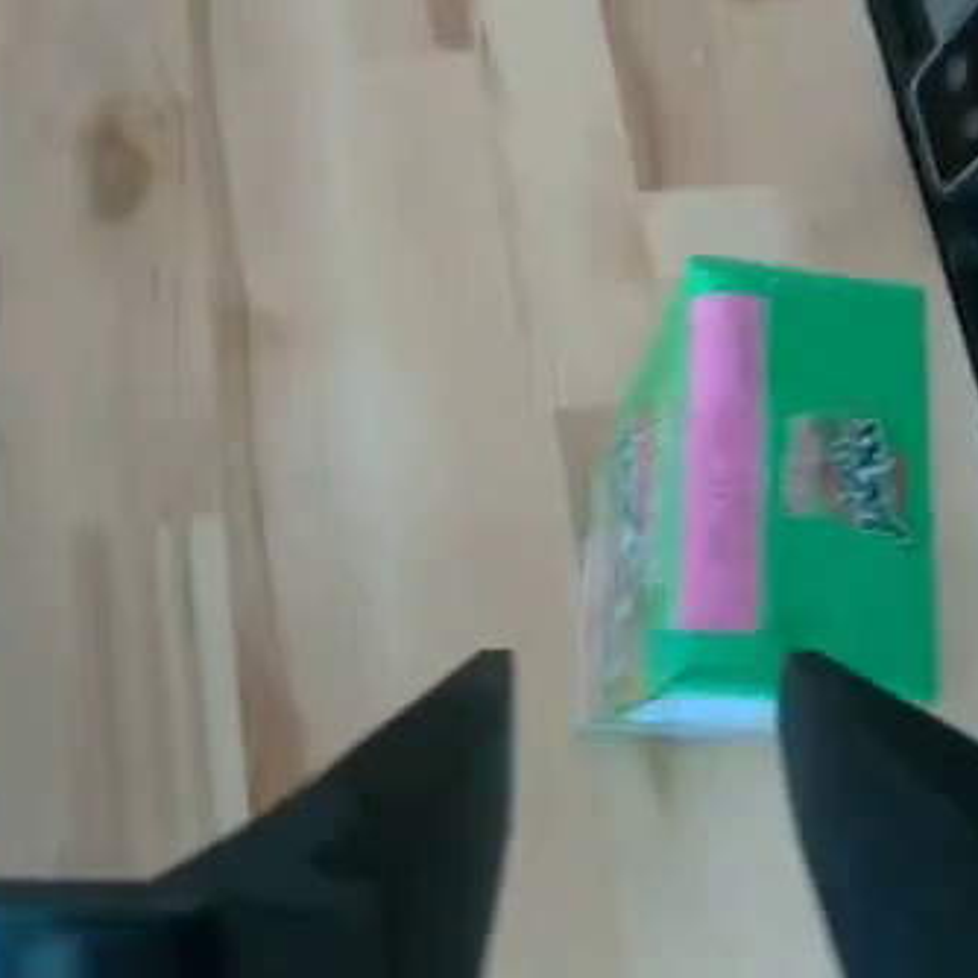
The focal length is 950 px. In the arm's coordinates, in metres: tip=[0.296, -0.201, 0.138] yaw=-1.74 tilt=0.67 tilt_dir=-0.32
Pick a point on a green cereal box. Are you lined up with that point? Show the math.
Green cereal box: at (759, 499)
Spot straight below the gripper: (547, 781)
Gap right in the picture ≈ 0.021 m
Gap up in the picture ≈ 0.034 m
Picture right, in the arm's axes = (cos(yaw), sin(yaw)) = (cos(-1.74), sin(-1.74)) = (-0.168, -0.986)
Picture up, in the arm's axes = (-sin(yaw), cos(yaw)) = (0.986, -0.168)
Move = gap right * picture right + gap up * picture up = 0.021 * (-0.168, -0.986) + 0.034 * (0.986, -0.168) = (0.030, -0.026) m
Goal = tip + move = (0.296, -0.201) + (0.030, -0.026) = (0.326, -0.227) m
Distance to move = sqrt(0.030^2 + (-0.026)^2) = 0.040 m
Lined up (within 0.02 m)? 0.040 >= 0.02, so no
